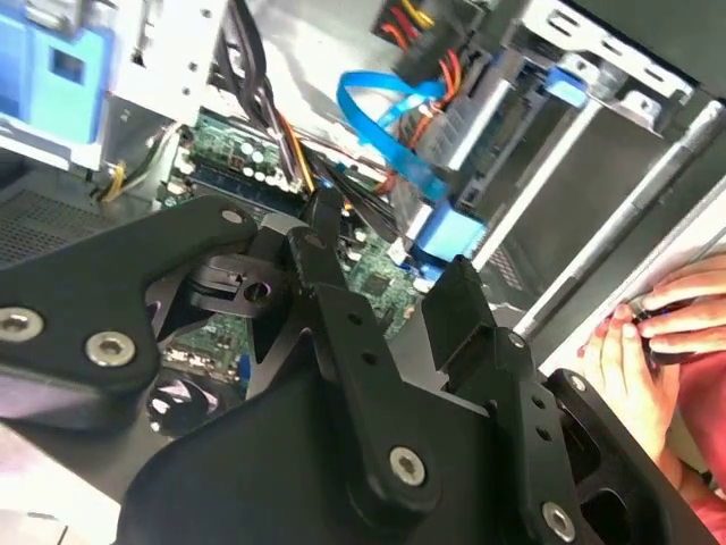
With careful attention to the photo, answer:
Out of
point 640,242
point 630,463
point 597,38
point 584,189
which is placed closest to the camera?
point 630,463

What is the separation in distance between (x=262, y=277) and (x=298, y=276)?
0.010 meters

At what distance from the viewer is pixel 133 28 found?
0.545ft

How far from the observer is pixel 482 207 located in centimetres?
22.5

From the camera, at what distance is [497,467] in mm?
78

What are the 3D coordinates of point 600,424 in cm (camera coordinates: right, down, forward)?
(5.4, 3.5, 10.1)

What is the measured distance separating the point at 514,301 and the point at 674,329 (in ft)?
0.871

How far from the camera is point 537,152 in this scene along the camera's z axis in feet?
0.690

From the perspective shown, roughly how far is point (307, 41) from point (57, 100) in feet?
0.630

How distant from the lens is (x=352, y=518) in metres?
0.060

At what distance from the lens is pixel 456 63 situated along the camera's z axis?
9.37 inches

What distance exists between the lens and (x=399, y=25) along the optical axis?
0.174 metres

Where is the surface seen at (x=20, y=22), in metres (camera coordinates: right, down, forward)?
(-0.120, -0.088, 0.157)

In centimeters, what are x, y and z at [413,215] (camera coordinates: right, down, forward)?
(2.9, -3.0, 24.6)

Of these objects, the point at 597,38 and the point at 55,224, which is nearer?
the point at 597,38

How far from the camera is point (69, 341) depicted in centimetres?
6.0

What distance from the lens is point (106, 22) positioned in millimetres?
165

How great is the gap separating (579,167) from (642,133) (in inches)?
1.99

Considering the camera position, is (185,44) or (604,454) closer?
(604,454)

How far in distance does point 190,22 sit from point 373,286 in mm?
288

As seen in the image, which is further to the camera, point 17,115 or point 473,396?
point 17,115

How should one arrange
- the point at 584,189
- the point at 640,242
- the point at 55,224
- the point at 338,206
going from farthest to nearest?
the point at 55,224
the point at 584,189
the point at 640,242
the point at 338,206

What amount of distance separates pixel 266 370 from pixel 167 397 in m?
0.343
